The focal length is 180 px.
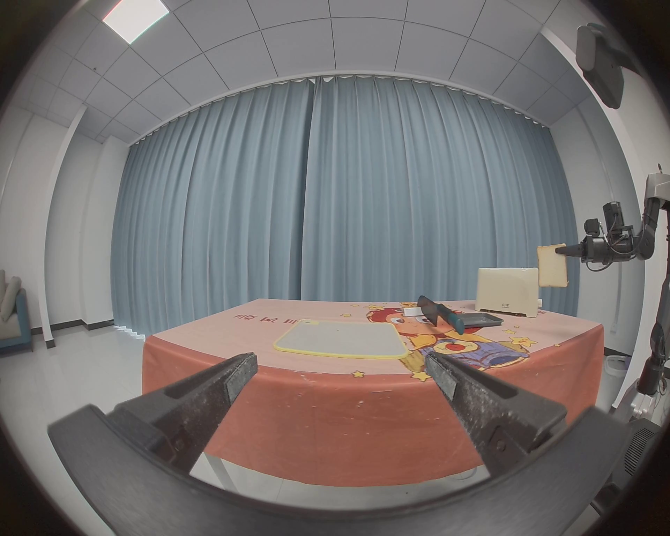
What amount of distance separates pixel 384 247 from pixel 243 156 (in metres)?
1.47

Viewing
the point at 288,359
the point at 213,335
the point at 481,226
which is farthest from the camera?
the point at 481,226

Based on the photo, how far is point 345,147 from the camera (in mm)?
1326

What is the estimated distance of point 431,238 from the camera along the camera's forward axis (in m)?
1.28

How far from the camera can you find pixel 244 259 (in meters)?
1.36

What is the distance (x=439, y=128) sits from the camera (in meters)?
1.25

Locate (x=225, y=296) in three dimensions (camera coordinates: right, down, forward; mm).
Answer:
(-911, 247, 1377)

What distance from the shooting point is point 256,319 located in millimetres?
497

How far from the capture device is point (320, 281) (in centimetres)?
132.6

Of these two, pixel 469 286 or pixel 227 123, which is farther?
pixel 227 123

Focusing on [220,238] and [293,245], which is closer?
[293,245]

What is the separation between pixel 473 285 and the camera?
4.055 feet

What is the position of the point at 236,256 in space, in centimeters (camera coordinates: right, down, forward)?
(-81.3, -8.8, 139.7)

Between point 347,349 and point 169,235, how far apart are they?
209.2 cm

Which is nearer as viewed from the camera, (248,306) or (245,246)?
(248,306)

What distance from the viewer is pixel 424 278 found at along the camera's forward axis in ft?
4.19

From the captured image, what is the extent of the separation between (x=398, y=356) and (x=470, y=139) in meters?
2.02

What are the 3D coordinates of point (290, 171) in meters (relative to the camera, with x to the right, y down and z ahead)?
(-0.351, -0.763, 1.327)

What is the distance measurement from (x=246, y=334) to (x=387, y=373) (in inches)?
12.22

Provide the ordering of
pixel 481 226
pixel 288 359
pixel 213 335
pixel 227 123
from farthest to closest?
1. pixel 227 123
2. pixel 481 226
3. pixel 213 335
4. pixel 288 359

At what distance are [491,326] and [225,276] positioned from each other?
1655 mm

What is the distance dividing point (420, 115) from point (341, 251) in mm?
1495

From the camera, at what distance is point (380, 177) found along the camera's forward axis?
1.29 meters
